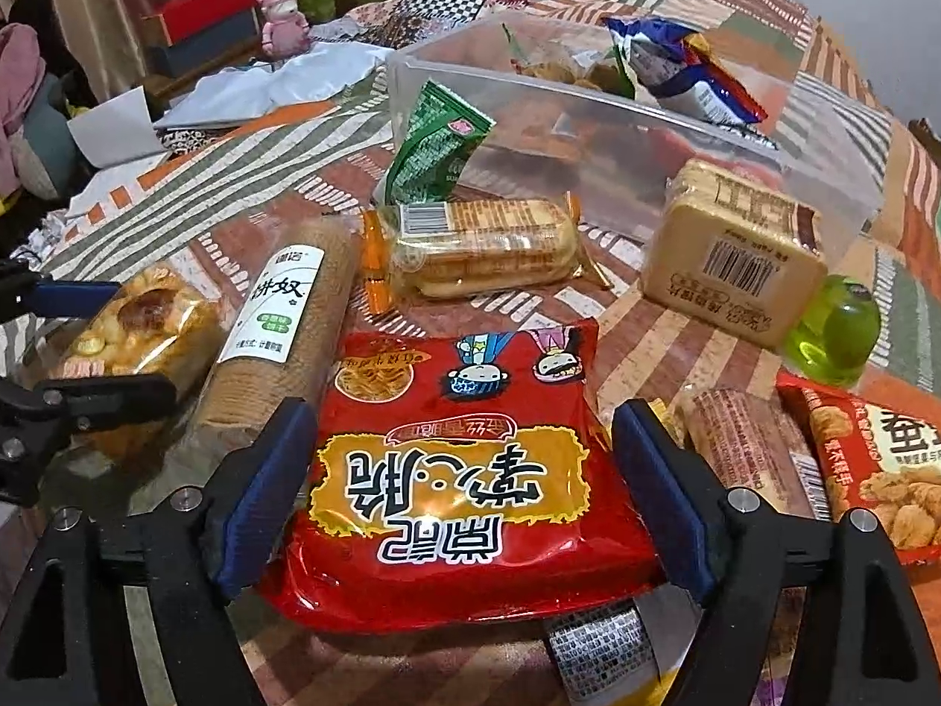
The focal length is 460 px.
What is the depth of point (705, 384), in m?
0.153
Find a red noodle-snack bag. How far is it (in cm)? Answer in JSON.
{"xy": [468, 467], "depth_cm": 9.7}
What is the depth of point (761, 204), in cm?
15.6
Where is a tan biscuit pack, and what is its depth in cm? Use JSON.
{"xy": [736, 259], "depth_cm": 15.8}
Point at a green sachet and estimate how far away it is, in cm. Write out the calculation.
Pixel: (434, 150)
Opposite edges: (402, 142), (459, 176)
Size in pixels = sqrt((459 - 402)**2 + (176 - 142)**2) = 66 px
Actual size ~ 3.1 cm
Distance from the camera = focal length * actual size / size in pixels = 460 * 3.1 / 66 = 21.6 cm
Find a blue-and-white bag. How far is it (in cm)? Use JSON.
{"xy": [669, 65], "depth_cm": 20.7}
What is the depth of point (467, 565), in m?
0.077
